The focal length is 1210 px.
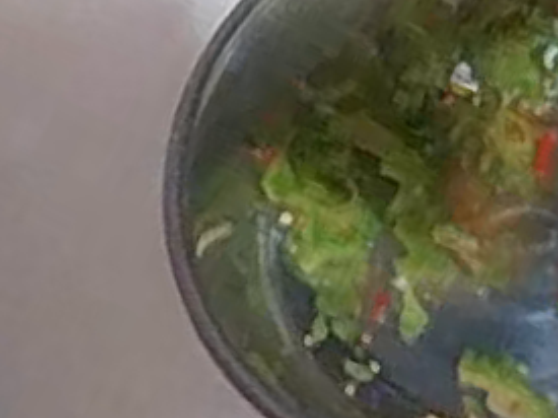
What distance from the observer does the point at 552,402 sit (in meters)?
0.468

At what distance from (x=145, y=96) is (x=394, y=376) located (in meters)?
0.454

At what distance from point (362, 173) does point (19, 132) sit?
42.1 centimetres

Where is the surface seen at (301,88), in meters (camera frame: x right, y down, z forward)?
(0.010, -0.052, 0.523)

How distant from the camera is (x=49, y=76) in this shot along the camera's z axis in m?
0.913

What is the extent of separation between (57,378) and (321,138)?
0.318 meters

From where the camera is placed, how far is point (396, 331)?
0.495m

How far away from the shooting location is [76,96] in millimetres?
899

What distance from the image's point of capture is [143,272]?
32.04 inches

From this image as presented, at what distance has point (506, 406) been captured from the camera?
0.470 m

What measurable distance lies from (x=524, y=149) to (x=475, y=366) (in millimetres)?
101

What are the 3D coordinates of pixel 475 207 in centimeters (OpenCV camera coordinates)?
(8.5, 0.0, 51.5)

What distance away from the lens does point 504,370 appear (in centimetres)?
48.0

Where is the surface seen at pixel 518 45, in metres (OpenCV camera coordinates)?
(0.107, -0.073, 0.535)

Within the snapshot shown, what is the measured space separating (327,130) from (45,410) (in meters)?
0.323

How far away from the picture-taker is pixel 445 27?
53.7cm

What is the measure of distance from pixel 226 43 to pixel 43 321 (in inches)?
14.19

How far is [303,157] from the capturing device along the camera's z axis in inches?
20.36
